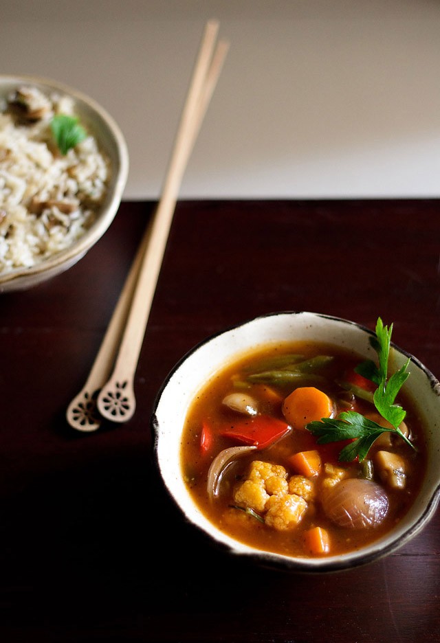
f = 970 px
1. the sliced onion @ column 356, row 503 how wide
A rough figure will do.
3 centimetres
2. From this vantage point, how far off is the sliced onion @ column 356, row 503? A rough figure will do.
39 centimetres
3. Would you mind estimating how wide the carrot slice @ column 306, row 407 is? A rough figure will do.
2 centimetres
